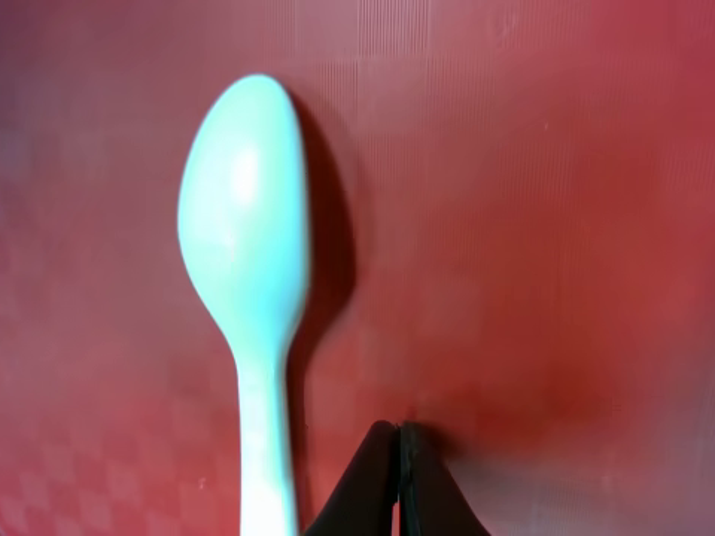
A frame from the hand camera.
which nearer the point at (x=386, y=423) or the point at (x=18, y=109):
The point at (x=386, y=423)
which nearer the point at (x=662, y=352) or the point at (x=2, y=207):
The point at (x=662, y=352)
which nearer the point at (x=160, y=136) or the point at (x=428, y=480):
The point at (x=428, y=480)
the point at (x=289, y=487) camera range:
0.107 m
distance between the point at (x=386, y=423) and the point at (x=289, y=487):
0.033 m
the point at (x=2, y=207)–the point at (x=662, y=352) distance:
0.157 m
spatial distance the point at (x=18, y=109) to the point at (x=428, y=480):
0.127 m
